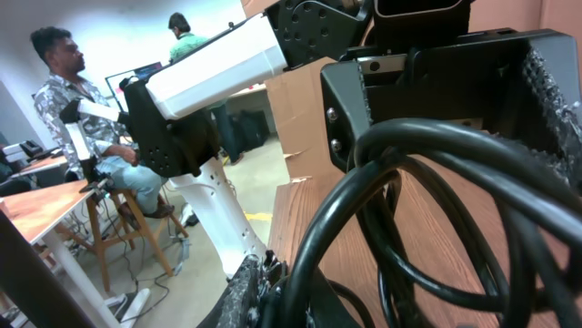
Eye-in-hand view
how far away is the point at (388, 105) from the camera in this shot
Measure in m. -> 0.183m, roughly.
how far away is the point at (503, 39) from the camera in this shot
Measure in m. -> 0.151m, roughly.
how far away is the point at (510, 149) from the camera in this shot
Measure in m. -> 0.064m, roughly.
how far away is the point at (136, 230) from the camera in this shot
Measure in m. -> 1.966m, roughly.
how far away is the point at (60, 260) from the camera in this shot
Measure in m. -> 1.434m, roughly.
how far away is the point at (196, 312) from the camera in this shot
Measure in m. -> 1.704m, roughly.
